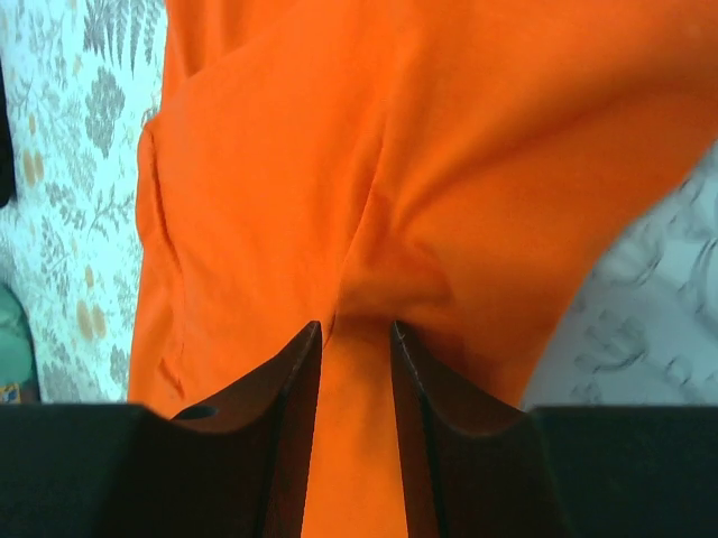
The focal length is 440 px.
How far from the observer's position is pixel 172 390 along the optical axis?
0.866 ft

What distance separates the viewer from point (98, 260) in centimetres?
35.0

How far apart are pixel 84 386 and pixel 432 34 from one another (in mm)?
460

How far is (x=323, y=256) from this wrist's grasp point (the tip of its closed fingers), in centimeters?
3.5

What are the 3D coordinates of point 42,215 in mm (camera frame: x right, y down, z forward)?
(-321, -59, 441)

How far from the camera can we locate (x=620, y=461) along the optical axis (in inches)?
1.22

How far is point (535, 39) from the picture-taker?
0.10m

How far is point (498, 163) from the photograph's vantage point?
0.12 meters

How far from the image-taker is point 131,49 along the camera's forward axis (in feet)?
0.84

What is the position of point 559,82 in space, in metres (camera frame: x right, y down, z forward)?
(0.047, -0.045, 0.102)

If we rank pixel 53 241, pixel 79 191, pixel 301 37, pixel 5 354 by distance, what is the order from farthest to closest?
pixel 5 354 > pixel 53 241 > pixel 79 191 > pixel 301 37

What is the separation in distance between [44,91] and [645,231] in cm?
46.0

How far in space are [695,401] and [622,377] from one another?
0.01 metres

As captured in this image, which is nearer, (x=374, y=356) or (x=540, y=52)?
(x=540, y=52)

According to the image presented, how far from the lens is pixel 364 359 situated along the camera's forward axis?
15.6cm

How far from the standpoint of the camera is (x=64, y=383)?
482mm

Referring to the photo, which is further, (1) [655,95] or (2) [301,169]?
(2) [301,169]

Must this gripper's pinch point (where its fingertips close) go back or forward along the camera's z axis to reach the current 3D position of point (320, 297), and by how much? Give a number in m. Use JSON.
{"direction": "forward", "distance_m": 0.023}

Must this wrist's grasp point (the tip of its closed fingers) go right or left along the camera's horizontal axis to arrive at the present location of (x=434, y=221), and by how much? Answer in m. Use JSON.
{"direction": "right", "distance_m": 0.023}

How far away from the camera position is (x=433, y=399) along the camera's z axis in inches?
3.21

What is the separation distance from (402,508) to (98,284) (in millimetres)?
314

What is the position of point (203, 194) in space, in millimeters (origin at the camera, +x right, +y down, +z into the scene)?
(-77, -39, 217)

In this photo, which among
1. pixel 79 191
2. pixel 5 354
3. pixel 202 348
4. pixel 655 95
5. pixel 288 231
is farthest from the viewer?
pixel 5 354

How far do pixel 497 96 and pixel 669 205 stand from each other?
0.05 metres

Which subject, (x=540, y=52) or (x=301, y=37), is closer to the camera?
(x=540, y=52)

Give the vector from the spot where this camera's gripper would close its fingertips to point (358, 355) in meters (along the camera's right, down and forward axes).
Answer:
(0.001, 0.010, 0.008)
